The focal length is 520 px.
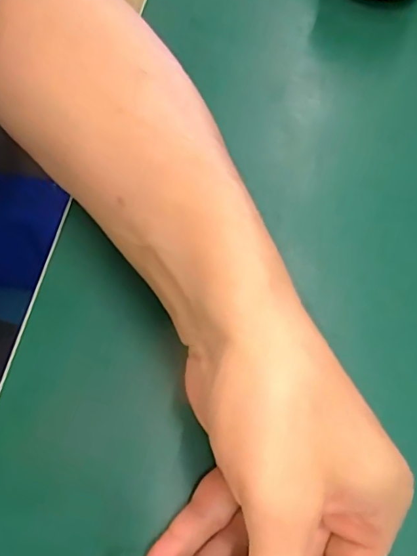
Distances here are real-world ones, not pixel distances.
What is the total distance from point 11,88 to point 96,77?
59 mm

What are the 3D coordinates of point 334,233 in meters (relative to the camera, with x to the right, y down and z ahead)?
(0.094, -0.031, 0.396)

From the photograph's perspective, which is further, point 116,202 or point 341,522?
point 116,202

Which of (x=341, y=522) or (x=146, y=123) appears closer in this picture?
(x=341, y=522)

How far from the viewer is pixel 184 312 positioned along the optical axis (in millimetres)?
217

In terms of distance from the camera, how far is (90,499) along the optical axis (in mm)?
235

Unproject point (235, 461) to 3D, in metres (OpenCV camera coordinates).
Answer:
(0.009, 0.063, 0.170)

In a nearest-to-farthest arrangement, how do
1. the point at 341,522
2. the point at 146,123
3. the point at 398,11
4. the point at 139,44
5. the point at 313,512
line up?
the point at 313,512
the point at 341,522
the point at 146,123
the point at 139,44
the point at 398,11

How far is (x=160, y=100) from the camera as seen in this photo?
0.25 m

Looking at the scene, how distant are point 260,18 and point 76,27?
0.19m

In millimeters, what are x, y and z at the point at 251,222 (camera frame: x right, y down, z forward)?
(17, -20, 209)

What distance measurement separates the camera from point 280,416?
0.17m

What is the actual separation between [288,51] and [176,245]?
0.23m

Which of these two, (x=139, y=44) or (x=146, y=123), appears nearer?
(x=146, y=123)

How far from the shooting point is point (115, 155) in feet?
0.77

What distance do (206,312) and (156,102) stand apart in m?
0.11

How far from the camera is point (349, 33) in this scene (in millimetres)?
380

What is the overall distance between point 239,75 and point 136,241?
201 mm

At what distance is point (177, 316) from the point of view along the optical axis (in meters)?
0.23

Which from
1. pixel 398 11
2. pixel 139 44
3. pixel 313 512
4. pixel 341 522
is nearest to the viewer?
pixel 313 512

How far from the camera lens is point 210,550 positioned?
211 mm

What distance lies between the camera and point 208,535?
213 mm

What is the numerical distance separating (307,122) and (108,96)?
152mm
